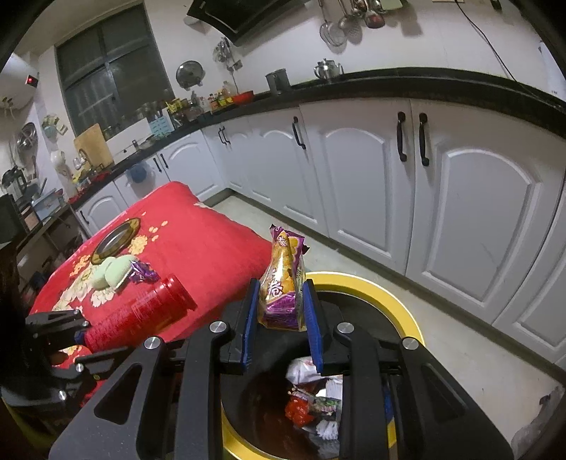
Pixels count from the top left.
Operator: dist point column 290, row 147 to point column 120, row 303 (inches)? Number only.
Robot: 30
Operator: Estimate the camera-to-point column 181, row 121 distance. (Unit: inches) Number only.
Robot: 70
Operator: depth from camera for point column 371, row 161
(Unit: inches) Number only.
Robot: 22
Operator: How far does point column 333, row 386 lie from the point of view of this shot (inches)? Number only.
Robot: 13
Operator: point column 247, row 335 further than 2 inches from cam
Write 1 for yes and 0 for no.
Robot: 1
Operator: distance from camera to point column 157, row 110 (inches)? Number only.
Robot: 66
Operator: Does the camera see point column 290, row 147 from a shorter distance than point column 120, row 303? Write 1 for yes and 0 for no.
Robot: 0
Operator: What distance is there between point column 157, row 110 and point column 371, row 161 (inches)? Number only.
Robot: 84
